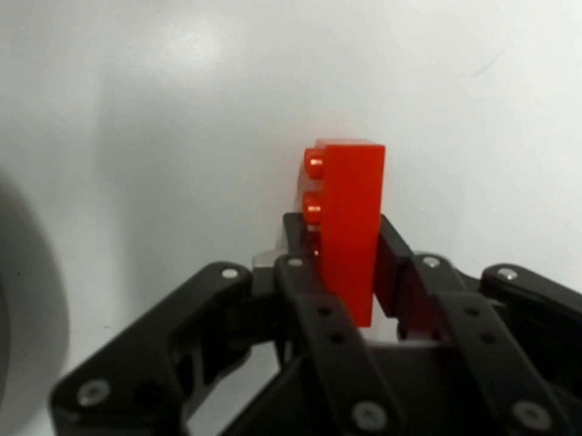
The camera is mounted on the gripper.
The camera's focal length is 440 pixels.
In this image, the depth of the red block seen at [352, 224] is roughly 15.0 cm.
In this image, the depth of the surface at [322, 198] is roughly 14.9 cm.
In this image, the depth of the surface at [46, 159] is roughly 16.1 cm.
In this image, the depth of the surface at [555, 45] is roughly 17.8 cm.
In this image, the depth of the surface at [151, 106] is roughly 16.2 cm.
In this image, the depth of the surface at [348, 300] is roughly 15.6 cm.
